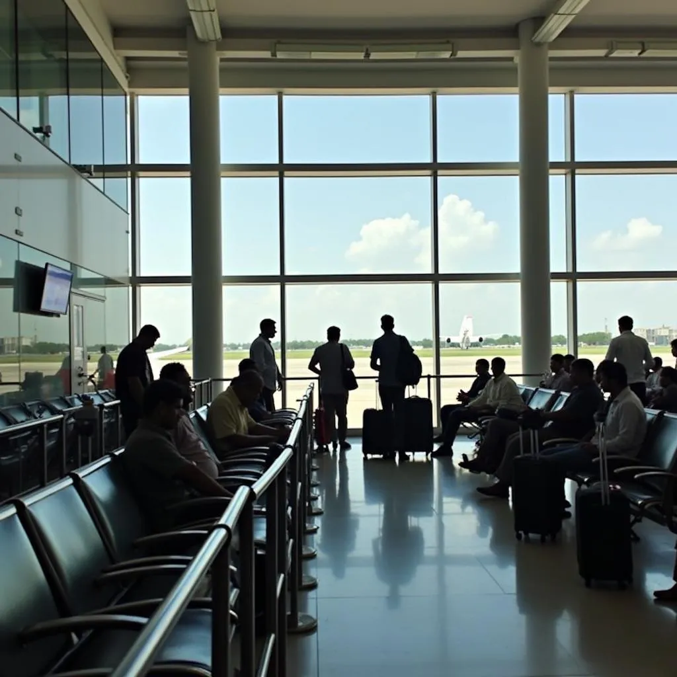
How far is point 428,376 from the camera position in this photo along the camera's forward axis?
11555mm

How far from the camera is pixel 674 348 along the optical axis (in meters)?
9.75

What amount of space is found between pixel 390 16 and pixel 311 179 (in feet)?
9.84

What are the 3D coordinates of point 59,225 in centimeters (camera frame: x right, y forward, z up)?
(-341, 898, 139)

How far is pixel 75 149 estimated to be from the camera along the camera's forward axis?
9719 mm

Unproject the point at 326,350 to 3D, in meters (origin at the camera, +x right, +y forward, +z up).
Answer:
(-0.17, 9.92, -0.16)

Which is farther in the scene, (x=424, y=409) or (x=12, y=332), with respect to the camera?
(x=424, y=409)

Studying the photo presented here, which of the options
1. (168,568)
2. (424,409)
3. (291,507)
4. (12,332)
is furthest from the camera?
(424,409)

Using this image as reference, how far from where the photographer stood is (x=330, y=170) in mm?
12609

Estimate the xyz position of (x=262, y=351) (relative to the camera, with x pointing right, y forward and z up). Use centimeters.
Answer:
(-95, 917, -16)

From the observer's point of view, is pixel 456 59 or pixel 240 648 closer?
pixel 240 648

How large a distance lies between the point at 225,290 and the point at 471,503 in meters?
7.28

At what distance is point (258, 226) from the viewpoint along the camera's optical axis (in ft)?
41.7

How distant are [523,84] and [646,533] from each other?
8.10 meters

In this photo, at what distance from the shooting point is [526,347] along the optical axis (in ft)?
38.5

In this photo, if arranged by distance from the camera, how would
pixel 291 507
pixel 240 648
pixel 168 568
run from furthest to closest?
pixel 291 507 → pixel 168 568 → pixel 240 648

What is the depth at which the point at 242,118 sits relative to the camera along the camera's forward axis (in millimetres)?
12672

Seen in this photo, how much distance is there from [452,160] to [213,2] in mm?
4874

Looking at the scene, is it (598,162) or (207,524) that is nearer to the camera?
(207,524)

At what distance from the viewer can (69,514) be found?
2.44 metres

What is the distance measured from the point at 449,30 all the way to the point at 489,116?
71.8 inches

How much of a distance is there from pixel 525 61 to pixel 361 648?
10215mm

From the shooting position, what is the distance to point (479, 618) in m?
3.70
